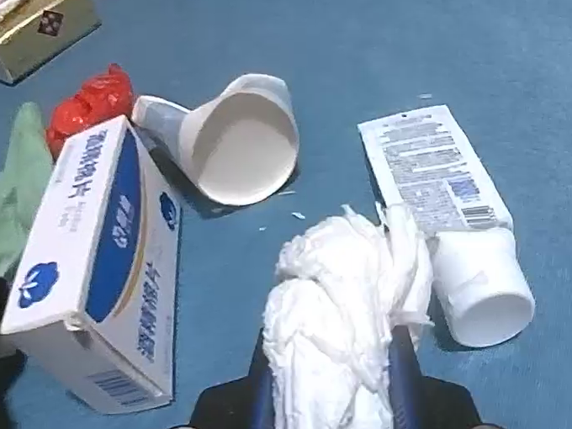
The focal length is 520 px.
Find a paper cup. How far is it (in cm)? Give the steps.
Pixel: (240, 141)
Opposite edges: (167, 156), (298, 129)
Apparent size = sqrt((298 - 167)^2 + (156 - 129)^2) = 134 px
Actual size ≈ 5.7 cm
Distance = focal length * actual size / apparent size = 520 * 5.7 / 134 = 22.1 cm
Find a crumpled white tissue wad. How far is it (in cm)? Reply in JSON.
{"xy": [341, 335], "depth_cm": 11.1}
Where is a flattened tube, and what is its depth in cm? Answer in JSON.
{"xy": [442, 192], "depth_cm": 19.9}
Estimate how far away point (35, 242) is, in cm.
15.1
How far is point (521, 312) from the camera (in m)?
0.148
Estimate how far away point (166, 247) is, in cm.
19.6
